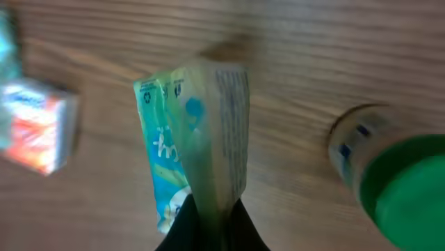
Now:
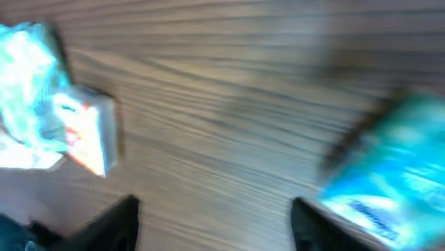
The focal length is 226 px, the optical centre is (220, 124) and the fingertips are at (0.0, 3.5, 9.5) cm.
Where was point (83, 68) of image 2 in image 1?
[43, 61]
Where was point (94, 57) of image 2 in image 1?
[60, 51]
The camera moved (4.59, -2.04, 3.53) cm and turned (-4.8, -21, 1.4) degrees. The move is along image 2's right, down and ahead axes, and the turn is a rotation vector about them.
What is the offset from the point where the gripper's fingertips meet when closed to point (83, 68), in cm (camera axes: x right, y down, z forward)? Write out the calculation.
Match in image 1: (43, 61)
Lens distortion: small
Without the rotation = (43, 61) rotated by (4.8, 21, -1.4) degrees = (147, 56)
Disparity in x = 147 - 83 = 64 px
Pixels from centre = 147 - 220 = -73 px
Depth = (focal length · move right - pixels from centre · move ahead) / disparity = (226 · 4.59 - (-73) · 3.53) / 64 = (1037.34 - (-257.69)) / 64 = 1295.03 / 64 = 20.2 cm
Right of the camera ≈ -12.4 cm
Down from the camera ≈ -5.0 cm
Offset = (right, down, depth) - fingertips = (-12.4, -5.0, 20.2) - (0.0, 3.5, 9.5) = (-12.4, -8.5, 10.7) cm
Would the fingertips close on that exact spot? no
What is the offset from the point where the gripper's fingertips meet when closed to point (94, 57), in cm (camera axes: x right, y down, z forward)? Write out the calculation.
Match in image 1: (60, 51)
Lens distortion: small
Without the rotation = (60, 51) rotated by (4.8, 21, -1.4) degrees = (158, 46)
Disparity in x = 158 - 94 = 64 px
Pixels from centre = 158 - 220 = -62 px
Depth = (focal length · move right - pixels from centre · move ahead) / disparity = (226 · 4.59 - (-62) · 3.53) / 64 = (1037.34 - (-218.86)) / 64 = 1256.2 / 64 = 19.6 cm
Right of the camera = (x - centre x) · depth / focal length = (94 - 220) · 19.6 / 226 = -10.9 cm
Down from the camera = (y - centre y) · depth / focal length = (57 - 124) · 19.6 / 226 = -5.8 cm
Offset = (right, down, depth) - fingertips = (-10.9, -5.8, 19.6) - (0.0, 3.5, 9.5) = (-10.9, -9.3, 10.1) cm
Would the fingertips close on that exact spot? no
